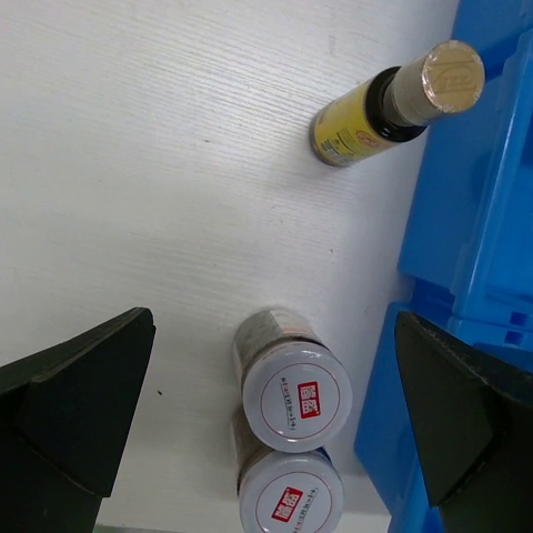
**Question:** Is the gap between the fingertips and the blue bin at 529,238 smaller than 100 millimetres?
[A] Yes
[B] No
**Answer:** [B] No

**Question:** left/right distance from the fingertips to the jar at 297,388
No need to be exact.
**Answer:** right 11 millimetres

